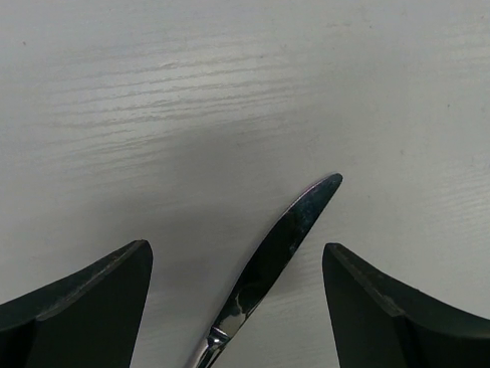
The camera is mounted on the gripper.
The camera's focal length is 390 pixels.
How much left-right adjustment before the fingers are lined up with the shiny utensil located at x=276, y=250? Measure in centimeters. 1.7 cm to the right
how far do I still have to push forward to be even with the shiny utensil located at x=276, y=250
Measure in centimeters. Around 1.6 cm
